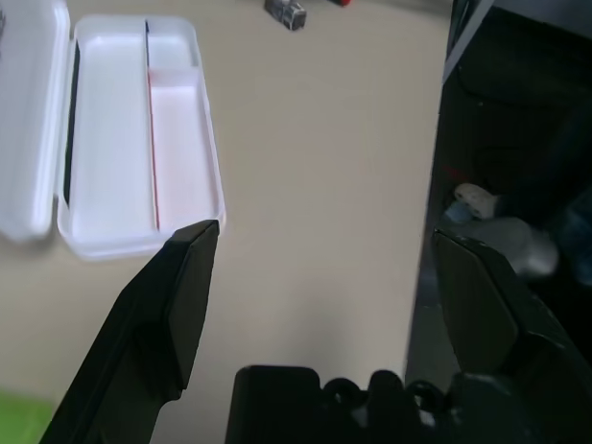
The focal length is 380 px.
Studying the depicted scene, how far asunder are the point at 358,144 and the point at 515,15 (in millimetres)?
2081

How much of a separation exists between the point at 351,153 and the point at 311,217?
0.222 feet

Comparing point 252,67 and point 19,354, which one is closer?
point 19,354

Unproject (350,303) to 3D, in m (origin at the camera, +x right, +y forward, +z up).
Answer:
(0.031, 0.218, -0.047)

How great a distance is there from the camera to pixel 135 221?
0.213 m

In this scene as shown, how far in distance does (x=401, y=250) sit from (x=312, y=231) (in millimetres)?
59

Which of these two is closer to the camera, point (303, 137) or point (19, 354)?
point (19, 354)

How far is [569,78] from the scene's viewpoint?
170.3 centimetres

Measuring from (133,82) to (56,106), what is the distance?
5.7 centimetres

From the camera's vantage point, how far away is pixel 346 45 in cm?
35.3

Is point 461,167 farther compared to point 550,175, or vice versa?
point 461,167

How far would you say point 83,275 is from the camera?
0.641 ft

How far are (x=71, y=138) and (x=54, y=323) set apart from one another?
0.116 metres

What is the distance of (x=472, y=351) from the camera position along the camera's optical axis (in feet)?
0.303

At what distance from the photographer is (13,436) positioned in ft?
0.492

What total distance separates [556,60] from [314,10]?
191.3cm

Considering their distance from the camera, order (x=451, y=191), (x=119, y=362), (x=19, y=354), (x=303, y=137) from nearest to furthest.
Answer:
1. (x=119, y=362)
2. (x=19, y=354)
3. (x=303, y=137)
4. (x=451, y=191)

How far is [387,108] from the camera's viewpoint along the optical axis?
1.037 ft

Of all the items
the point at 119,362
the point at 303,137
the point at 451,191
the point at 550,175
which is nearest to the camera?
the point at 119,362

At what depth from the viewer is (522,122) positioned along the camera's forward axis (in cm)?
149.1

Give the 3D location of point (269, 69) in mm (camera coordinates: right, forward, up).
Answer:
(-22, 313, 126)

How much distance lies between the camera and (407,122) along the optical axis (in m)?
0.312

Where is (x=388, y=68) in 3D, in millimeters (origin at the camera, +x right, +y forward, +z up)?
(84, 346, 140)
